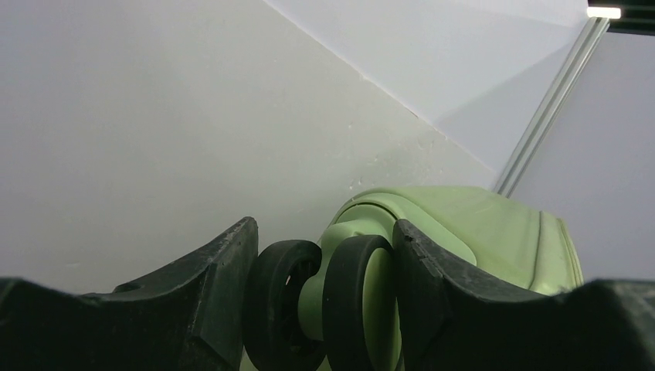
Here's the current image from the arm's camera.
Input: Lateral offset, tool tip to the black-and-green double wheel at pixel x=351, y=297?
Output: Right 10 mm.
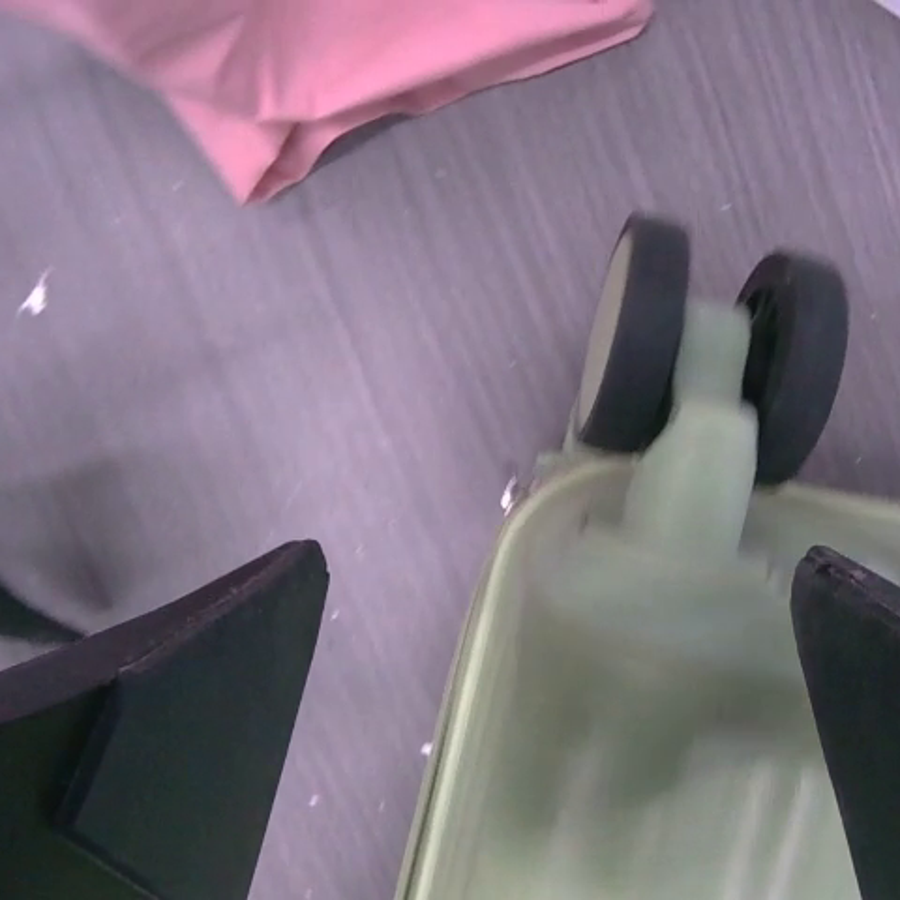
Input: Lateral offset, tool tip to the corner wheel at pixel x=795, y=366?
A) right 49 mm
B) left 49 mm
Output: A) right 49 mm
